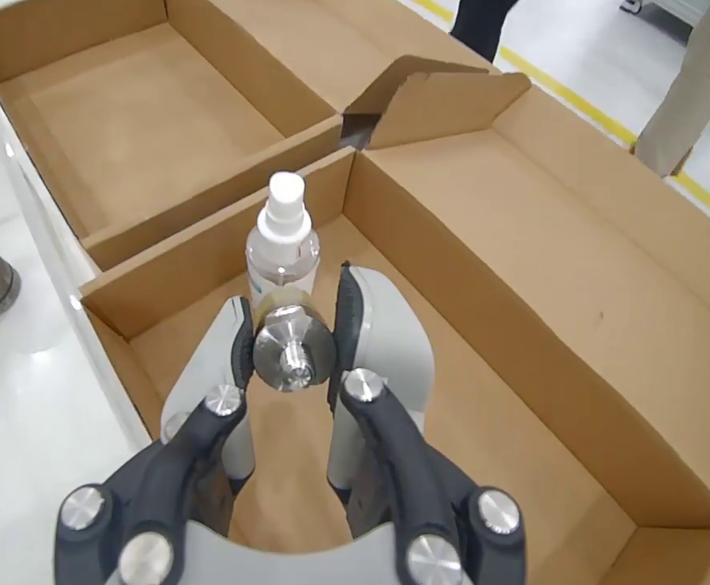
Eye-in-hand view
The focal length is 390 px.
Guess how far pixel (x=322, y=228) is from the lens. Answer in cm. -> 32.2 cm
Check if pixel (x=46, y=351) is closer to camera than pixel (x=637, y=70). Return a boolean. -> true
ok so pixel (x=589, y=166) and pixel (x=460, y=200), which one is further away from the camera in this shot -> pixel (x=589, y=166)
